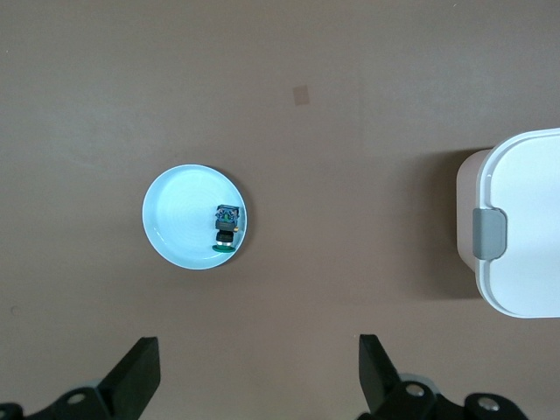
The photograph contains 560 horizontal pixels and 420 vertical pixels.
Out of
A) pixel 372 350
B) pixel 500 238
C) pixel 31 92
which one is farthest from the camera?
pixel 31 92

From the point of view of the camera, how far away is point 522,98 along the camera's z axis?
1.732ft

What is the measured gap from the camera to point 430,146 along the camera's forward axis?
21.73 inches

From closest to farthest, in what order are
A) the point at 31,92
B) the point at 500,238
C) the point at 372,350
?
the point at 372,350, the point at 500,238, the point at 31,92

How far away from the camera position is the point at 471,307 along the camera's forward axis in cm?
59.1

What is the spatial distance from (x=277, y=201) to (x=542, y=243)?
1.237 feet

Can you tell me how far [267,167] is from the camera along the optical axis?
58.0 cm

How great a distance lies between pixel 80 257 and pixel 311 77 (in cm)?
53.5

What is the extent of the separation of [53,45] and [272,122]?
0.398 m

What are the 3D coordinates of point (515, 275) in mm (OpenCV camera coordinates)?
(295, 78, 426)

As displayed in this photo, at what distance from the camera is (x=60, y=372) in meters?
0.685

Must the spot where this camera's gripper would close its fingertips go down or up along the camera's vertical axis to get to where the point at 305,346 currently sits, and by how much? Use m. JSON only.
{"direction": "down", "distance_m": 0.186}

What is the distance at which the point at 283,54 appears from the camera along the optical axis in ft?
1.794

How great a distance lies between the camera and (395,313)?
605 mm

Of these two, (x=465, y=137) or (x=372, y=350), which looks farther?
(x=465, y=137)

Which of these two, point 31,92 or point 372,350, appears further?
point 31,92

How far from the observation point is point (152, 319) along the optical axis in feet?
2.123

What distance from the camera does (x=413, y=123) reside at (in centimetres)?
54.8

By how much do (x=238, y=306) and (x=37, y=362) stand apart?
1.450 feet

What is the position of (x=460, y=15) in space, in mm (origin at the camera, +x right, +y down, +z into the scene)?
(273, -305, 516)

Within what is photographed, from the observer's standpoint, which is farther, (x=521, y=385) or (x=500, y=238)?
(x=521, y=385)

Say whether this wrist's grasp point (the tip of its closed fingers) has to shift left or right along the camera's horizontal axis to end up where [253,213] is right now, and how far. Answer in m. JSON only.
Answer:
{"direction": "left", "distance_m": 0.041}

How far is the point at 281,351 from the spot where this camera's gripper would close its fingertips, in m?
0.511

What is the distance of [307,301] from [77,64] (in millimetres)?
576

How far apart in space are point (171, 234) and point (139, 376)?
1.656 ft

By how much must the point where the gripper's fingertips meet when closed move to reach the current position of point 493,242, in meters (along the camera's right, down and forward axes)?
(0.272, -0.026, 0.253)

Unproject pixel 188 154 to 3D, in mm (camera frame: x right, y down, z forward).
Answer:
(-163, -103, 587)
